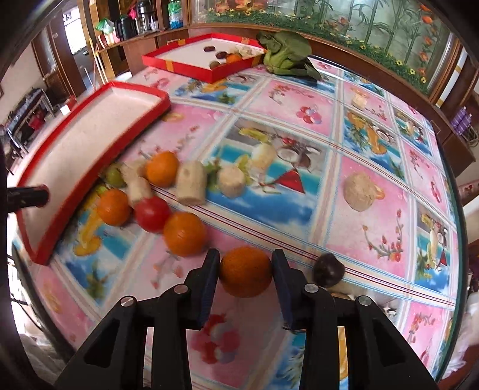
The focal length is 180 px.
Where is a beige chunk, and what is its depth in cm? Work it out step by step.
Position in the image: (232, 180)
Endpoints: (231, 164), (231, 197)
Apparent span = 197 - 164 = 33 px
Physical span ≈ 3.1 cm
Distance from the camera = focal length × physical span / apparent span = 180 × 3.1 / 33 = 16.9 cm
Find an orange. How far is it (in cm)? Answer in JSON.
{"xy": [245, 268], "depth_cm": 11.0}
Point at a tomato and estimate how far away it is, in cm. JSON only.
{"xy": [152, 211], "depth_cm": 13.9}
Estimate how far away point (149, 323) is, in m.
0.06
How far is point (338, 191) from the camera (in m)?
0.19
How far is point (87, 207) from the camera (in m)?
0.16
